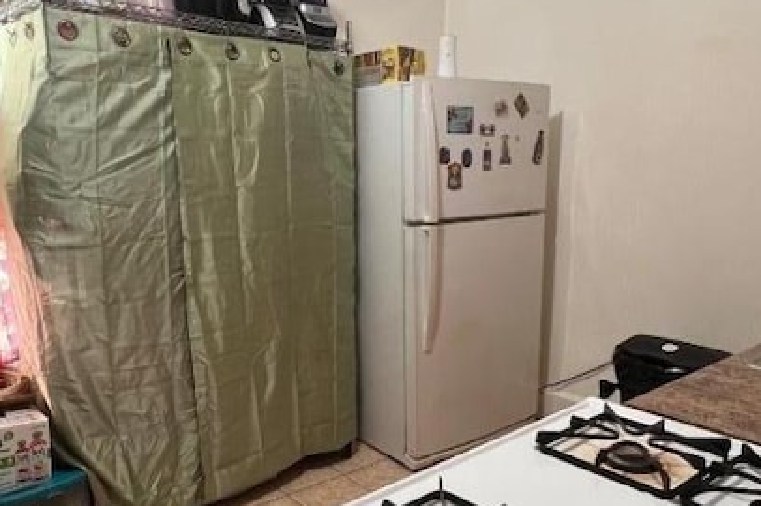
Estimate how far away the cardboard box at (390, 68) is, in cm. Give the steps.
Edge pixels: (353, 68), (426, 61)
Actual size ≈ 26.8 cm
Size in the image = sqrt((426 - 353)^2 + (68 - 61)^2) = 73 px
Focal length ≈ 670 px
Depth = focal length * actual size / size in the image = 670 * 26.8 / 73 = 246.0 cm
